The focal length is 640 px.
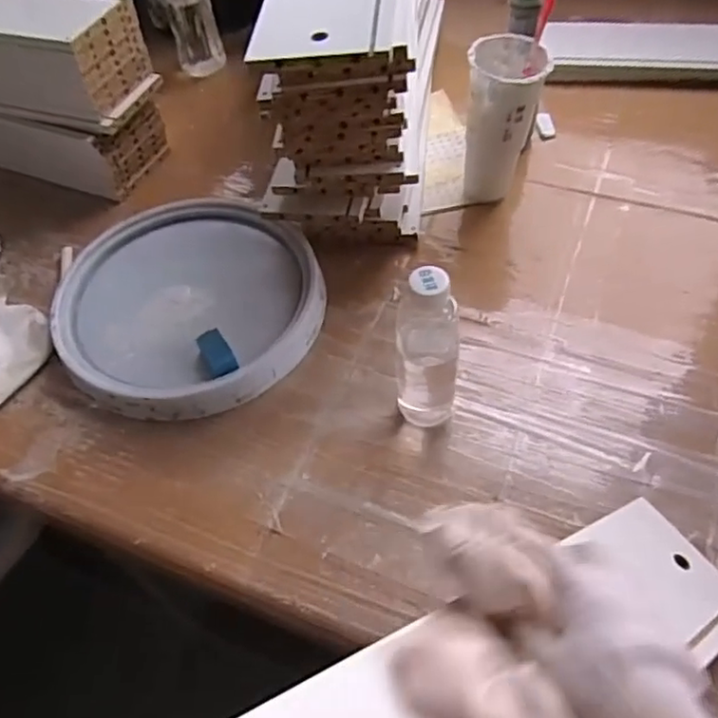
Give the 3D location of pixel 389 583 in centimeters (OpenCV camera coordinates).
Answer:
(2.7, 19.3, 55.2)

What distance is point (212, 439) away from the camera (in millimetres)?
653

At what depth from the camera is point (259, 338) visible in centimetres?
69.9

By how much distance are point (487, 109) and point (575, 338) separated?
0.896 feet

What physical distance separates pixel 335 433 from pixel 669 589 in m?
0.318

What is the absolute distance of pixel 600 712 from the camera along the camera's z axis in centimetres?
33.5

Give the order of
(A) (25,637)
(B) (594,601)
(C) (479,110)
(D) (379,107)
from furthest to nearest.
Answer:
(A) (25,637) > (C) (479,110) > (D) (379,107) > (B) (594,601)

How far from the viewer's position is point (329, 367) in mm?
695

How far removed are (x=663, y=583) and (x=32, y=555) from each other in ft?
3.680

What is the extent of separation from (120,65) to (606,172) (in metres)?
0.648

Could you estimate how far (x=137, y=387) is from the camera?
653 mm

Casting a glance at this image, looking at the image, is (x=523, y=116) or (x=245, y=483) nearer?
(x=245, y=483)

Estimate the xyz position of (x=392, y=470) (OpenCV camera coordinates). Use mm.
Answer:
(32, 107, 616)

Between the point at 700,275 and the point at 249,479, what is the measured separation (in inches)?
21.52

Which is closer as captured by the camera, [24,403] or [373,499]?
[373,499]

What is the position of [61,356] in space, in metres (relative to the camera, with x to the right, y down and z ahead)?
(-0.317, -0.003, 0.685)

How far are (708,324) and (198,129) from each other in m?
0.852

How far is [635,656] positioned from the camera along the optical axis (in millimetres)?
345

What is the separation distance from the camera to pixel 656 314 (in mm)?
712

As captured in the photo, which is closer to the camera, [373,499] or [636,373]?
[373,499]

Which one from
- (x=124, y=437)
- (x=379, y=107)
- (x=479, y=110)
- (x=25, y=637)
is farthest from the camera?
(x=25, y=637)

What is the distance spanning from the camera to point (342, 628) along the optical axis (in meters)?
0.537

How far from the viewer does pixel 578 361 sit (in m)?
0.683
